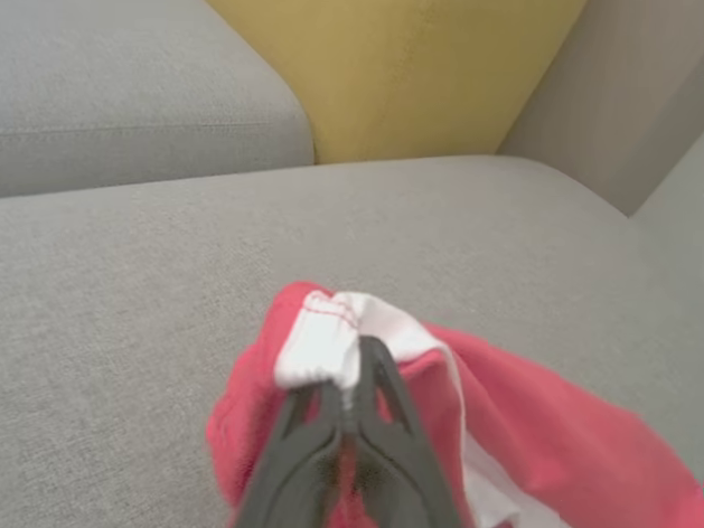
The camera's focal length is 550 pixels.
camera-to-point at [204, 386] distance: 28 centimetres
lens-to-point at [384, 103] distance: 64 centimetres
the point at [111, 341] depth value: 28 centimetres
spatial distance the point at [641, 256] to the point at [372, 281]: 38 centimetres
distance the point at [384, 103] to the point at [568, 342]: 35 centimetres
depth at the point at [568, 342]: 42 centimetres
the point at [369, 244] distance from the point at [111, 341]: 21 centimetres
